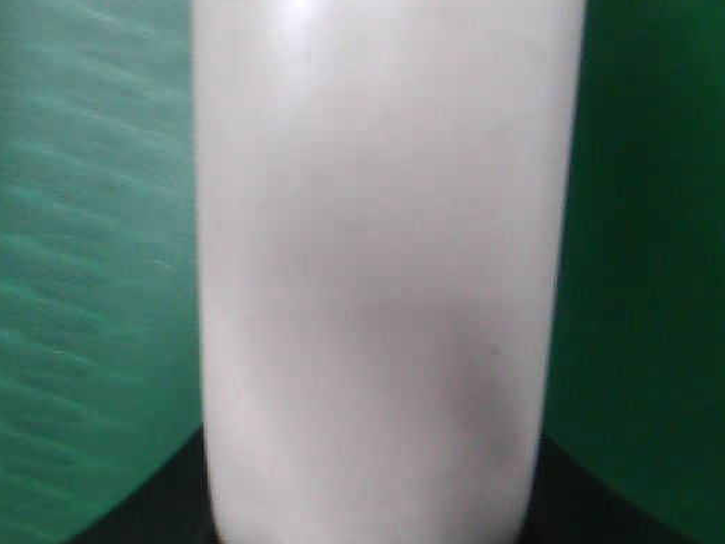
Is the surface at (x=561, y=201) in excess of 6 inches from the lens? No.
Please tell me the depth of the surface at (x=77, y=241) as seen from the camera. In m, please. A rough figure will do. 0.29
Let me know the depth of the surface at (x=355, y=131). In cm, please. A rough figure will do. 7
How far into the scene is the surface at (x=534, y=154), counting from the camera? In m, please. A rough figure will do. 0.07
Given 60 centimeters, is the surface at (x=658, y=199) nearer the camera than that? Yes.
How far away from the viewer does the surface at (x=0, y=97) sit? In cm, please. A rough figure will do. 29
